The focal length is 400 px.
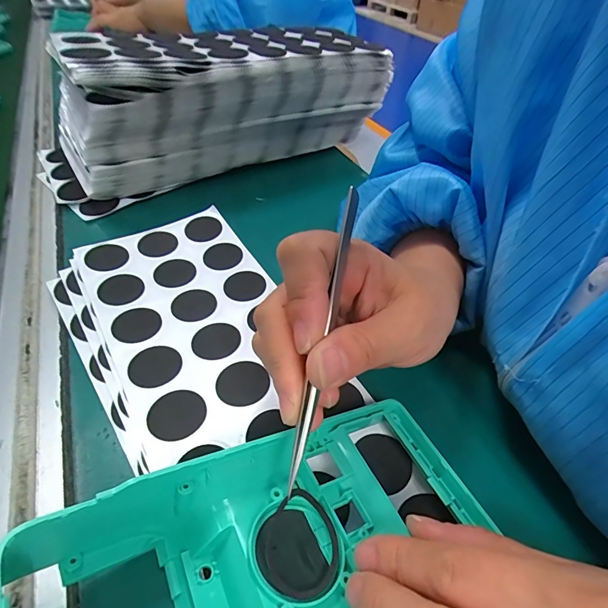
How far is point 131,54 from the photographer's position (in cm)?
30.5

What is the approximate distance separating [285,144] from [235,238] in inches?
6.28

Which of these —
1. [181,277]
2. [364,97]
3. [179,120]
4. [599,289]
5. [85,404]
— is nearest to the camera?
[599,289]

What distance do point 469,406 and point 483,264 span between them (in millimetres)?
80

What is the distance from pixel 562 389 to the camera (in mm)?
165

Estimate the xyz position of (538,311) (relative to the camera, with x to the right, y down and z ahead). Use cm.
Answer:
(10.5, 0.3, 17.7)

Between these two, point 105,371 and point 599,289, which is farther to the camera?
point 105,371

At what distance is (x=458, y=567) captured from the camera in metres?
0.117

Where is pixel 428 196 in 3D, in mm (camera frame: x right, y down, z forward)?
(71, -61, 226)

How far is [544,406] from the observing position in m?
0.174

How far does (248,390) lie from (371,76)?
0.355 metres

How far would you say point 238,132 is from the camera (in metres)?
0.373

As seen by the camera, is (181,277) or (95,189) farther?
(95,189)

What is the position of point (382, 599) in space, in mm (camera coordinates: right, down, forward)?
(25, 93, 124)

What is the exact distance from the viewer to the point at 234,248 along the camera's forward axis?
307 mm

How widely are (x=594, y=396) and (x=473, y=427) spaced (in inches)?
2.93

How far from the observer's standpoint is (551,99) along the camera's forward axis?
7.20 inches

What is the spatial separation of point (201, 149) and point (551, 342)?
1.063 ft

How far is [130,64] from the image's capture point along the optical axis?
0.294 metres

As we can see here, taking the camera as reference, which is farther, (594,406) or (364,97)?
(364,97)

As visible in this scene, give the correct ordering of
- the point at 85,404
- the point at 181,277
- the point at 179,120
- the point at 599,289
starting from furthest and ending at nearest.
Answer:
the point at 179,120 > the point at 181,277 > the point at 85,404 > the point at 599,289

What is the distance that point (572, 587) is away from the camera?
101 millimetres

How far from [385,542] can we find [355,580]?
0.017 metres
